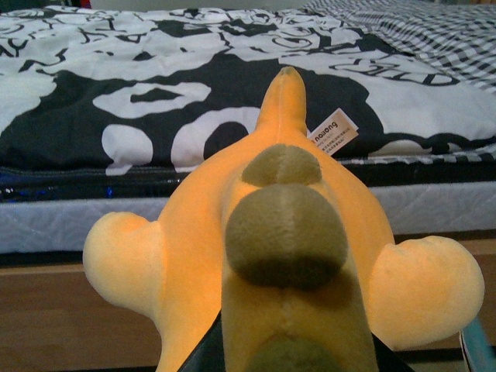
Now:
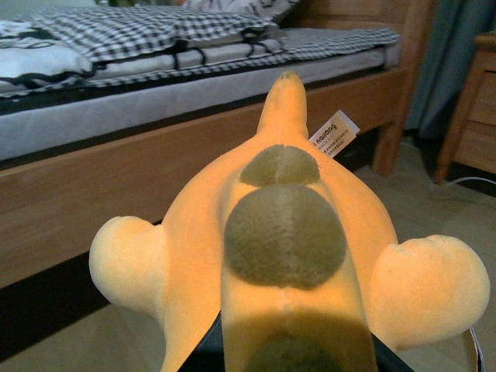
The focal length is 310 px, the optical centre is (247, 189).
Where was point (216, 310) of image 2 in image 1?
moved
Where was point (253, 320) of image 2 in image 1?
on the gripper
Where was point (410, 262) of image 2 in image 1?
moved
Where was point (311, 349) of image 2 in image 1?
on the gripper
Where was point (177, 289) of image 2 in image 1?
moved
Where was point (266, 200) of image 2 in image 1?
moved
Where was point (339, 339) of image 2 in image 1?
on the gripper
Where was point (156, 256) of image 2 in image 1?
moved
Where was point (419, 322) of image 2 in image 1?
moved
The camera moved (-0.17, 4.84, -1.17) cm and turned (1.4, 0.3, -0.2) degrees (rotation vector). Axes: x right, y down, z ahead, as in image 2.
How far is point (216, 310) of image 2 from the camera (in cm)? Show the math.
Match in image 1: it moved, so can't triangulate
Depth ≈ 10.3 cm
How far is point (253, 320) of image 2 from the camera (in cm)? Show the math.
Match in image 1: it moves with the camera, so can't triangulate
Depth ≈ 6.0 cm
